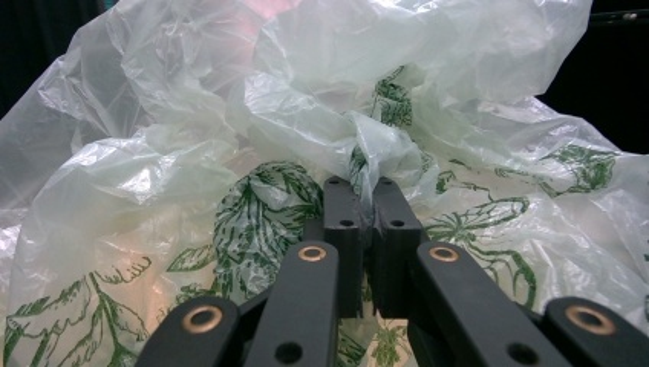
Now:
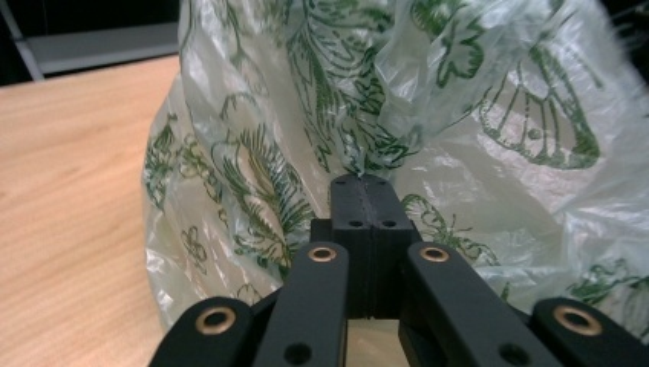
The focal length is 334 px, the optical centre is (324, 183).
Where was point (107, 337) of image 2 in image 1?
out of view
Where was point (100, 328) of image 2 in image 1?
out of view
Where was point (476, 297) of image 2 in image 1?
on the gripper
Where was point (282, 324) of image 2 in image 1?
on the gripper
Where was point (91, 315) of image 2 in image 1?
out of view
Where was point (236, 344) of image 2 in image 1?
on the gripper
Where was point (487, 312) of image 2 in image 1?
on the gripper
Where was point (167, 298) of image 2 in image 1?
out of view
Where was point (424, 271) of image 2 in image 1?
on the gripper
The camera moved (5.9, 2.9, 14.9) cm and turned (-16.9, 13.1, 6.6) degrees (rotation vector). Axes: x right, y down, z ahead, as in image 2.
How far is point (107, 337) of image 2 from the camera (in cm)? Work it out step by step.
Same point in image 1: out of view, so can't triangulate
Depth ≈ 17.5 cm
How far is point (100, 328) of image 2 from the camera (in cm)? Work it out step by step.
Same point in image 1: out of view, so can't triangulate
Depth ≈ 17.8 cm
